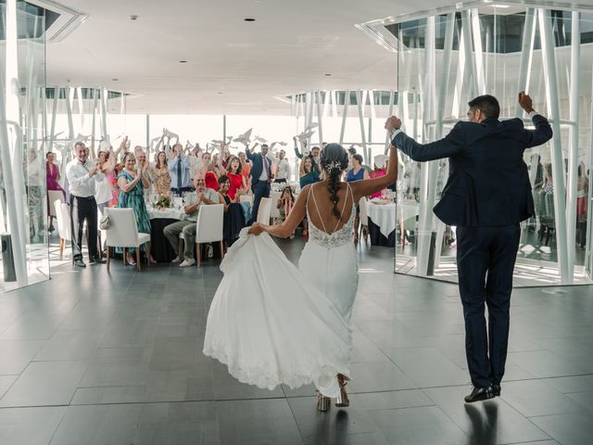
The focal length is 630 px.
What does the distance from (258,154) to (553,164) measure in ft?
20.7

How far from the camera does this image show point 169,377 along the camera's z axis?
4.47m

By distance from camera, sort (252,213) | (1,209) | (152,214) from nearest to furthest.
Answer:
(1,209)
(152,214)
(252,213)

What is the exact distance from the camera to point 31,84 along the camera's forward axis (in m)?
8.25

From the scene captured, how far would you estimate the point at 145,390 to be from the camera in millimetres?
4195

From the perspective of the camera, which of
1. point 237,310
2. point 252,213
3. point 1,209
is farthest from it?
point 252,213

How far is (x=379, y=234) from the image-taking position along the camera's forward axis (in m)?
12.3

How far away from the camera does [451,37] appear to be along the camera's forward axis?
815cm

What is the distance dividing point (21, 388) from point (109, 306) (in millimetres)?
2573

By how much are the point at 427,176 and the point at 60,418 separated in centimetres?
607

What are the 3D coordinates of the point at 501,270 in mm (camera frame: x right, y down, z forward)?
(1266, 294, 3914)

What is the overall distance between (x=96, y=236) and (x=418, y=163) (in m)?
5.00

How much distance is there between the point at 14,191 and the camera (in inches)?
311

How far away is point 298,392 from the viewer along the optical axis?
13.8 ft

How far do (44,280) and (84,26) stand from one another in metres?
3.90

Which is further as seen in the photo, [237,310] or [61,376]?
[61,376]

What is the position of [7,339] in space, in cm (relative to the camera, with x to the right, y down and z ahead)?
(-248, 101, 546)

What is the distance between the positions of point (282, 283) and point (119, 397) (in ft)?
4.34

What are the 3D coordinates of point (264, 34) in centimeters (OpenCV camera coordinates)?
(-51, -302, 1020)

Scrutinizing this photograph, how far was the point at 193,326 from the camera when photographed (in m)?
5.93

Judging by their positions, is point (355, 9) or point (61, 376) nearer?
point (61, 376)

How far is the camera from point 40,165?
8359 mm

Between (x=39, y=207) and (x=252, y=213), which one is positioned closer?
(x=39, y=207)
